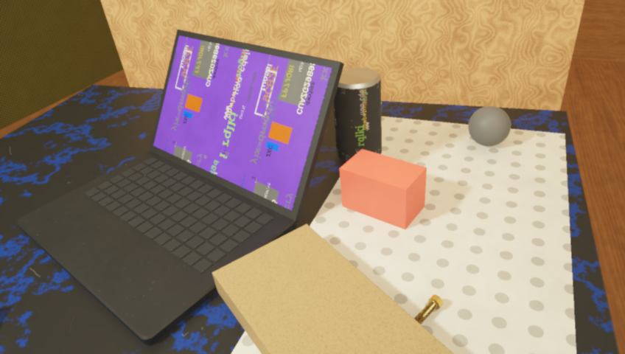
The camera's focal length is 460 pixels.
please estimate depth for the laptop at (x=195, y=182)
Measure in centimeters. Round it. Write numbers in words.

Sixty-four centimetres.

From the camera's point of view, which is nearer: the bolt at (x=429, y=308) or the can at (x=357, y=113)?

The bolt.

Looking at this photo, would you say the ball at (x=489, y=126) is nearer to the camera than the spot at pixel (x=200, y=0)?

Yes.

